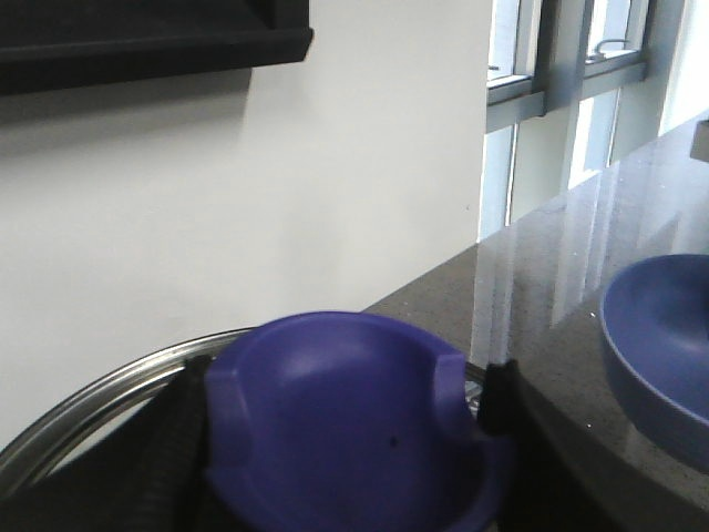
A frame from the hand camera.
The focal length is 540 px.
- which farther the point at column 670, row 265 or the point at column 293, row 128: The point at column 293, row 128.
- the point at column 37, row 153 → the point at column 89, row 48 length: 3.6 inches.
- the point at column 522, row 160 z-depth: 64.1 inches.
